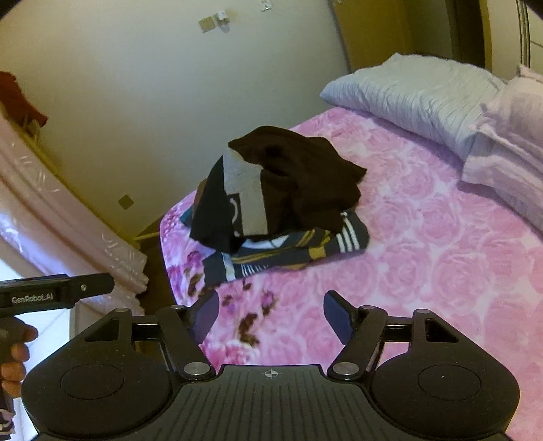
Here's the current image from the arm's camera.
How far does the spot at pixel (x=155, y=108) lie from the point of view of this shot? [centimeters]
124.2
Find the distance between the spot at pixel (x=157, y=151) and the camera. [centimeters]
141.0
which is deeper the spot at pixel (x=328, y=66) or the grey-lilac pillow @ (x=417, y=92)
spot at pixel (x=328, y=66)
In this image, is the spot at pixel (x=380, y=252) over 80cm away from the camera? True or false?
False
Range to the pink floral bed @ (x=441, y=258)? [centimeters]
43.6
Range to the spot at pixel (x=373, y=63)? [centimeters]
146.1
